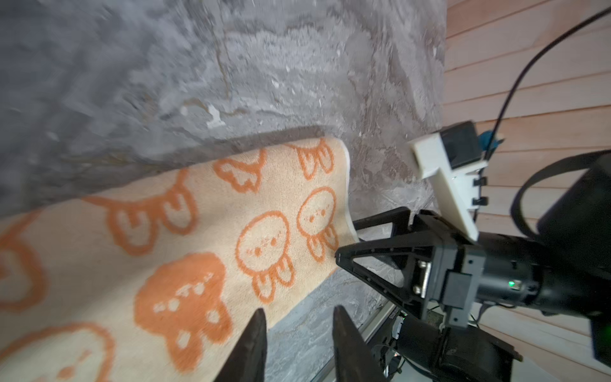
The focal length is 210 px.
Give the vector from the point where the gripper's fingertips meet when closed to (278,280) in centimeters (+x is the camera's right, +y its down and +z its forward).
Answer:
(-1.6, 1.2, 7.8)

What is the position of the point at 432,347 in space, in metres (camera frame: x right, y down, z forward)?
(0.200, 0.213, 0.322)

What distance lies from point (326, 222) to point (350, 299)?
0.438ft

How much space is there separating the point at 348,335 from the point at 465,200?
161 mm

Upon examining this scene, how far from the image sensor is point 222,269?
14.0 cm

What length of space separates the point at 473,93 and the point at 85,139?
65.9 centimetres

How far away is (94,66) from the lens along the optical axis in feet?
0.339

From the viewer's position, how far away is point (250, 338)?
75 millimetres

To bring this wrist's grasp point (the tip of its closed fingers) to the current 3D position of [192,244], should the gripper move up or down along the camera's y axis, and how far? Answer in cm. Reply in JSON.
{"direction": "up", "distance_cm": 2.4}

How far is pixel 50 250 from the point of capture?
0.086 meters

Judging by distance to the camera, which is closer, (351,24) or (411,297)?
(411,297)

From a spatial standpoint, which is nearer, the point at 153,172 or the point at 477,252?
the point at 153,172

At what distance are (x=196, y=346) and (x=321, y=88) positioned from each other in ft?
0.720

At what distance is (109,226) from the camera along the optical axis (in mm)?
98

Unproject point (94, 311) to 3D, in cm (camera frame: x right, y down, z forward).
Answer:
(-9.4, 4.9, 9.7)

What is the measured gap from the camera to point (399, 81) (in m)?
0.324

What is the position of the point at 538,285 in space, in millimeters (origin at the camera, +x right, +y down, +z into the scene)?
(186, 64, 166)

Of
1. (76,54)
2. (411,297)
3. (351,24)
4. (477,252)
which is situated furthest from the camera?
(351,24)

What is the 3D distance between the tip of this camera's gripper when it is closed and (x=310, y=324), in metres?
0.157

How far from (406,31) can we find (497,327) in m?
0.691

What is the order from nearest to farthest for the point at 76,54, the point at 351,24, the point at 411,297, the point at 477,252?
the point at 76,54
the point at 477,252
the point at 411,297
the point at 351,24

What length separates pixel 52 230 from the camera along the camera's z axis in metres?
0.086

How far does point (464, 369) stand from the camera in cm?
28.2

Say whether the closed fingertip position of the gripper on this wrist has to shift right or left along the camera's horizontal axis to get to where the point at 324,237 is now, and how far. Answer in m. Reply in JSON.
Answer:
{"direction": "right", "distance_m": 0.025}

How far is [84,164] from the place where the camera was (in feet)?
0.341

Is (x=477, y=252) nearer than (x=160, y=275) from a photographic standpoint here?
No

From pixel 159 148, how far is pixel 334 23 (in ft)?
0.661
